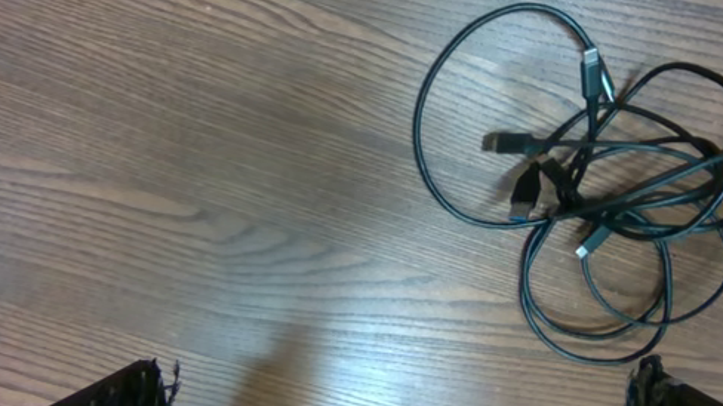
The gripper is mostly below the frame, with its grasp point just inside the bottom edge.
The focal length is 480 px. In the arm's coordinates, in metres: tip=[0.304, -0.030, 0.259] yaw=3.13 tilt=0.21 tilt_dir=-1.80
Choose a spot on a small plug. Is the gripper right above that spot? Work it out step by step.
Small plug: pixel (525, 196)
Spot straight below the gripper: (385, 174)
Offset right in the picture ≈ 0.095 m
Offset up in the picture ≈ -0.009 m
Picture right, in the arm's axes = (cos(yaw), sin(yaw)) = (cos(3.13), sin(3.13)) = (-1.000, 0.012)
Picture up, in the arm's axes = (-sin(yaw), cos(yaw)) = (-0.012, -1.000)
Move = offset right × picture right + offset up × picture up = 0.095 × (-1.000, 0.012) + (-0.009) × (-0.012, -1.000) = (-0.095, 0.010) m
Target = tip + move = (0.304, -0.030) + (-0.095, 0.010) = (0.209, -0.020) m
Length of the move = √((-0.095)² + 0.010²) = 0.096 m
Lined up (within 0.02 m)? 0.096 ≥ 0.02, so no
